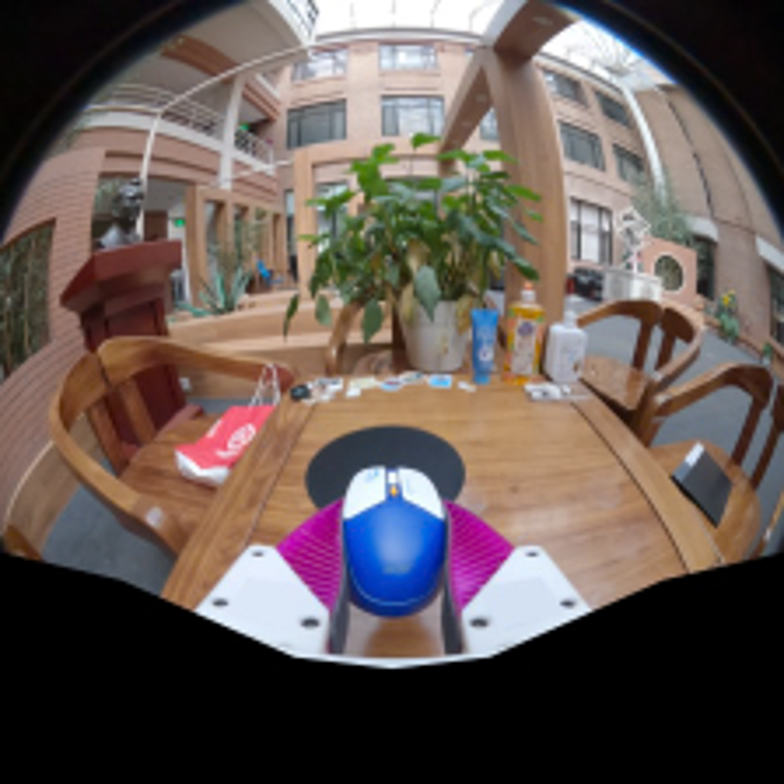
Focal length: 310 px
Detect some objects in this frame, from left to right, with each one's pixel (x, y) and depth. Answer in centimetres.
- red and white bag: [208, 463], 58.1 cm
- black round mouse pad: [341, 460], 42.5 cm
- potted green plant: [460, 225], 83.8 cm
- blue tube: [484, 323], 59.7 cm
- orange liquid bottle: [526, 320], 57.6 cm
- white plastic bottle: [565, 344], 59.2 cm
- wooden chair: [628, 390], 94.0 cm

